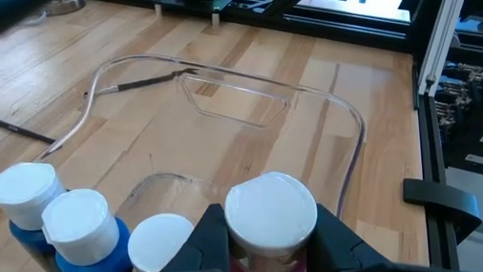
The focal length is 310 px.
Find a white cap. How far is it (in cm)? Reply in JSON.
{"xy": [81, 228], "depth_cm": 12.4}
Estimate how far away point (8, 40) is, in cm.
45.9
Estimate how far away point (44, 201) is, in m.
0.14
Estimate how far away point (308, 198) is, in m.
0.10
